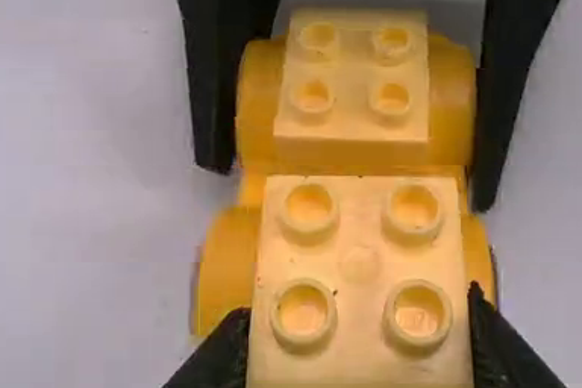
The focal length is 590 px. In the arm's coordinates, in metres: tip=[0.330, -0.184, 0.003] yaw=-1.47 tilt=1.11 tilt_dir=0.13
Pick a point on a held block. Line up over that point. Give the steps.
Held block: pixel (356, 358)
Where the gripper would land: (361, 337)
Gap right in the image ≈ 0.000 m
Gap up in the image ≈ -0.006 m
Image right, in the arm's axes = (cos(yaw), sin(yaw)) = (cos(-1.47), sin(-1.47)) = (0.101, -0.995)
Image up, in the arm's axes = (-sin(yaw), cos(yaw)) = (0.995, 0.101)
Move = gap right * image right + gap up * image up = 0.000 * (0.101, -0.995) + (-0.006) * (0.995, 0.101) = (-0.006, -0.001) m
New position = tip + move = (0.330, -0.184) + (-0.006, -0.001) = (0.324, -0.185) m
Length of the move = sqrt((-0.006)^2 + (-0.001)^2) = 0.006 m
Lined up before moving (within 0.02 m)? 0.006 < 0.02, so yes
